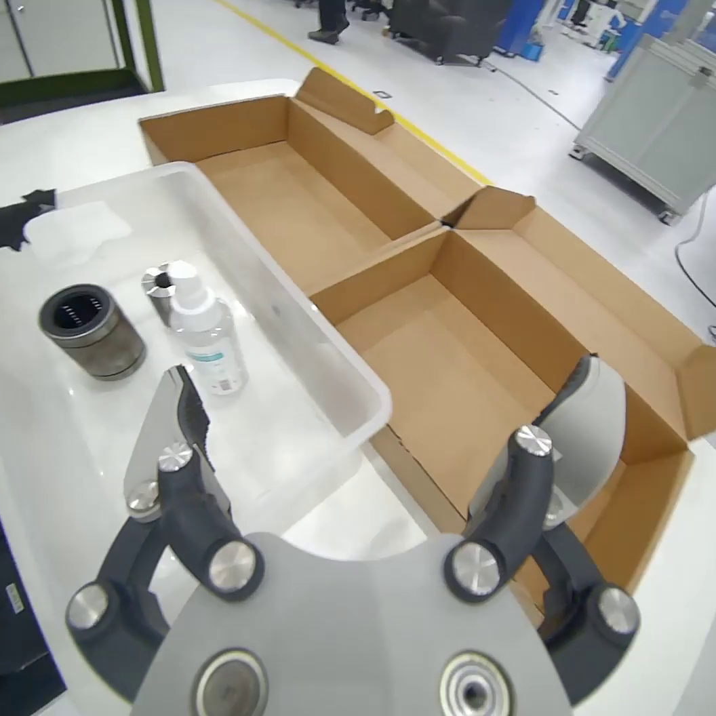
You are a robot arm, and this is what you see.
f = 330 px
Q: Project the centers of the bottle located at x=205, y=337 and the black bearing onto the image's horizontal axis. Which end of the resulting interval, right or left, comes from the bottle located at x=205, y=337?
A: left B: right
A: B
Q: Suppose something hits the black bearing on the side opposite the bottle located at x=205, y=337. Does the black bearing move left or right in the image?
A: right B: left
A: A
